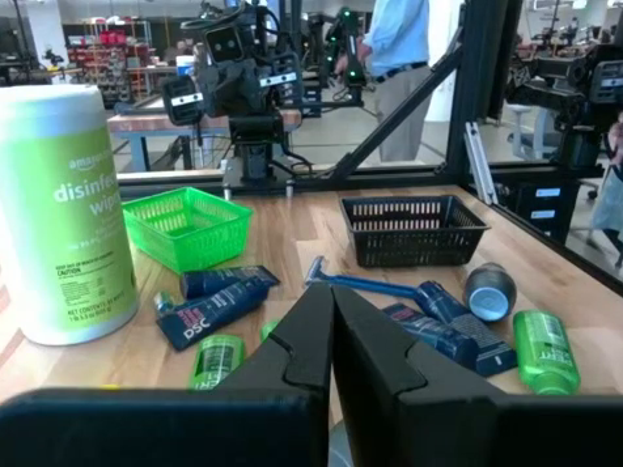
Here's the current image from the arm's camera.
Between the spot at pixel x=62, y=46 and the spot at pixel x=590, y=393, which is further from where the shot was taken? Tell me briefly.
The spot at pixel x=62, y=46, I'd say.
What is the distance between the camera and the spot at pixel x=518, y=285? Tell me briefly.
Its depth is about 47.0 cm.
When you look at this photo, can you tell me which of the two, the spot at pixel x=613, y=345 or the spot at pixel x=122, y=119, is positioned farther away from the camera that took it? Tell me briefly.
The spot at pixel x=122, y=119 is further away.
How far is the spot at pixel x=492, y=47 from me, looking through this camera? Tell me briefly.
Close to 72.6 cm.
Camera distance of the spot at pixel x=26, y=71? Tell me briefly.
I'd estimate 384.5 cm.
